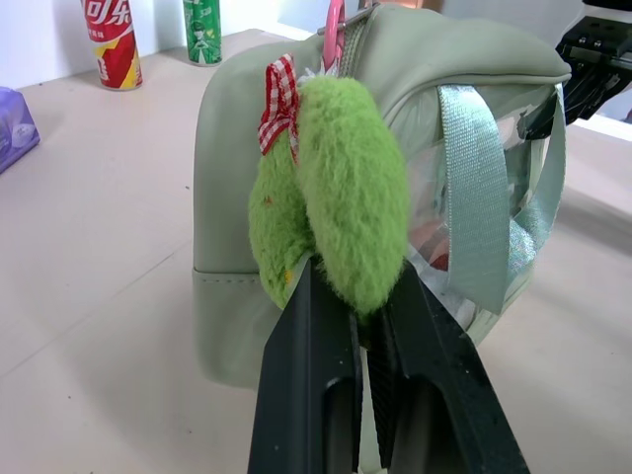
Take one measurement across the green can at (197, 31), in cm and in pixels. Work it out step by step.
True size ≈ 5.4 cm
Edge pixels: (185, 32), (220, 31)
Apparent size = sqrt((220 - 185)^2 + (32 - 31)^2) = 35 px
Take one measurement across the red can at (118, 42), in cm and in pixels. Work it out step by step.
True size ≈ 5.0 cm
Edge pixels: (94, 47), (134, 40)
Apparent size = sqrt((134 - 94)^2 + (47 - 40)^2) = 41 px
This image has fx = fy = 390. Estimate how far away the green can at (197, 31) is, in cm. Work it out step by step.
Depth = focal length * true size / apparent size = 390 * 5.4 / 35 = 60.2 cm
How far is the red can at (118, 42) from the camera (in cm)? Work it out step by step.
Depth = focal length * true size / apparent size = 390 * 5.0 / 41 = 47.6 cm
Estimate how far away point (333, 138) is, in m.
0.07
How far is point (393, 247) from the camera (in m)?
0.07
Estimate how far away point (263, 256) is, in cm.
10.0
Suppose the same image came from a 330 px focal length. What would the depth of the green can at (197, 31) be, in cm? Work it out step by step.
Depth = focal length * true size / apparent size = 330 * 5.4 / 35 = 50.9 cm
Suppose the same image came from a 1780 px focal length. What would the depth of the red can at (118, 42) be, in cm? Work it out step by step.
Depth = focal length * true size / apparent size = 1780 * 5.0 / 41 = 217.1 cm
